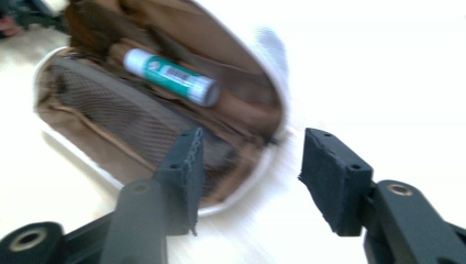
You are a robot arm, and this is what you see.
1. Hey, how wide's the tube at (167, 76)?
0.9 inches.
